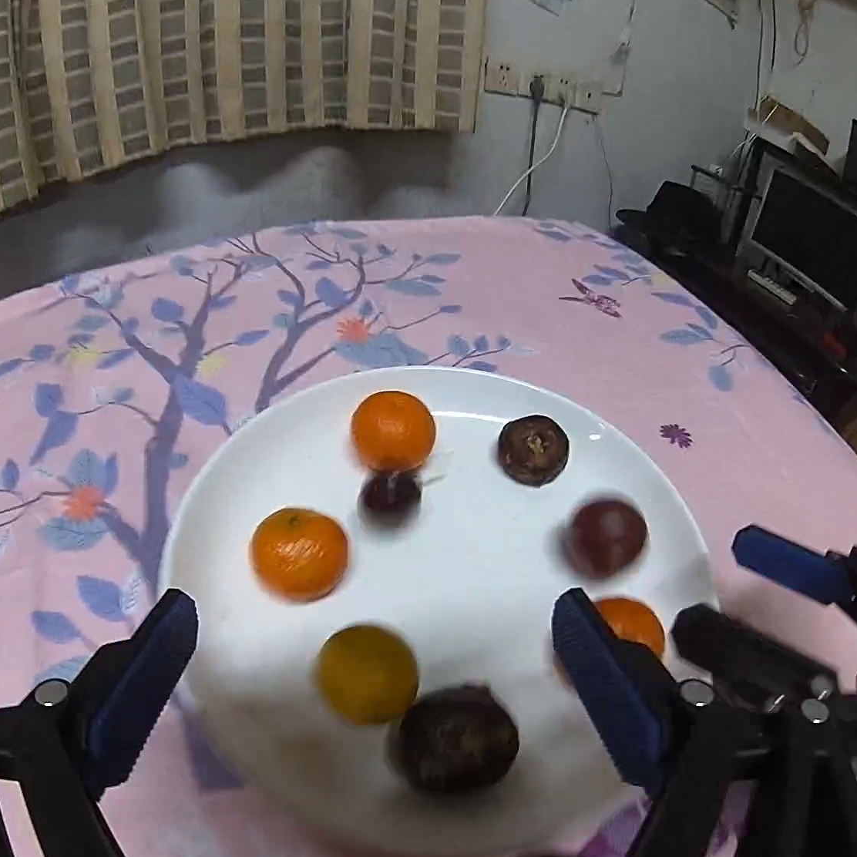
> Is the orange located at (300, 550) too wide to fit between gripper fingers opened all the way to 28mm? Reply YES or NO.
YES
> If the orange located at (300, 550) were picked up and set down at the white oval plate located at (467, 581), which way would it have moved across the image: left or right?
right
